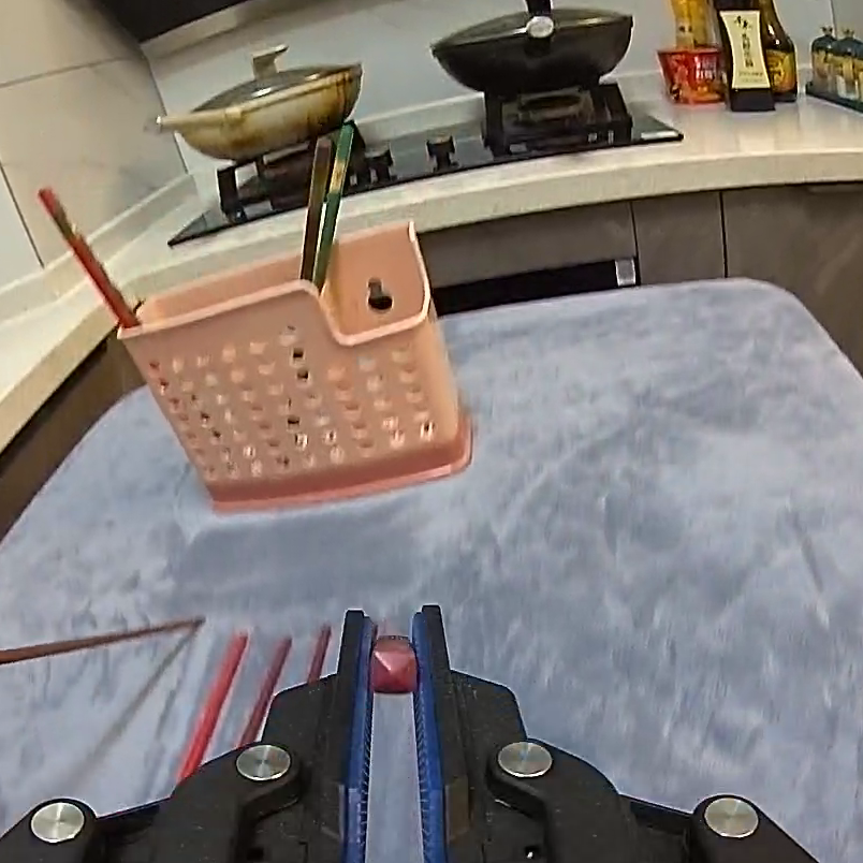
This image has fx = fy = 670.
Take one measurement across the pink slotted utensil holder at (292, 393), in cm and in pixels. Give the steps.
Real span ≈ 15.8 cm
Edge pixels: (261, 262), (328, 499)
Span in the image = √((328 - 261)² + (499 - 262)²) = 246 px
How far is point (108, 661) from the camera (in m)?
0.361
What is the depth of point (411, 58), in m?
1.137
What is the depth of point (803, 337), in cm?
42.5
